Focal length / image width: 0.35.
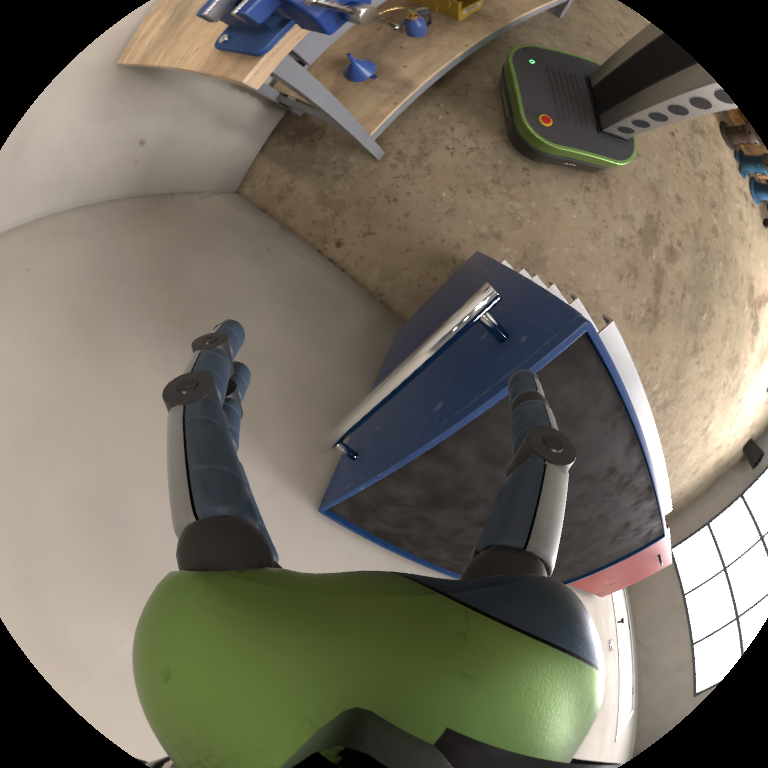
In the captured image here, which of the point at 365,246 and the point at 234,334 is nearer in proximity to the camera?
the point at 234,334

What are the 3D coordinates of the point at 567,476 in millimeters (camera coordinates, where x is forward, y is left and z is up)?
(69, -58, -29)

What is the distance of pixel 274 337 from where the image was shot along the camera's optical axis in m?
0.61

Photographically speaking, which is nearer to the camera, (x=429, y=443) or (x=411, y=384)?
(x=429, y=443)

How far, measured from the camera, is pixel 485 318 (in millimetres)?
275

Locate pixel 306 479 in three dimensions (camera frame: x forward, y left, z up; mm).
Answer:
(445, 137, -169)

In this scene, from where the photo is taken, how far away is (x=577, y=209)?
76.4cm

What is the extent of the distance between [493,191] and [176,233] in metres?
1.15

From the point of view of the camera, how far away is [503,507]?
0.06 metres

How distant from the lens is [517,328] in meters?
0.28

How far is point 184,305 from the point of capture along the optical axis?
1.536 ft

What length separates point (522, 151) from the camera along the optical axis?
659 mm

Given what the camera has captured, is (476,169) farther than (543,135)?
Yes

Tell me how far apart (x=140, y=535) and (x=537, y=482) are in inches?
16.43

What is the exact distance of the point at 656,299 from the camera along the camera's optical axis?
32.23 inches

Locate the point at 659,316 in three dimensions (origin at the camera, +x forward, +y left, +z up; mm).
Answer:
(851, -1429, 350)

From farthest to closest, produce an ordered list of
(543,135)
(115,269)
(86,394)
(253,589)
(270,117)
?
(270,117) > (543,135) > (115,269) > (86,394) > (253,589)

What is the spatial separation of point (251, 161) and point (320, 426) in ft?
4.34

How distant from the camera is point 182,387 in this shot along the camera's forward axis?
0.208 feet

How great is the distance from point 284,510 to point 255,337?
0.39 meters

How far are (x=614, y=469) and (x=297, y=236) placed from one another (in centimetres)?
135.8

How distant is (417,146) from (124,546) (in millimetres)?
1388

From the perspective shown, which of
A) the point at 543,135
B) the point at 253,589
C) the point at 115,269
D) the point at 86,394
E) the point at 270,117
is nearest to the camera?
the point at 253,589
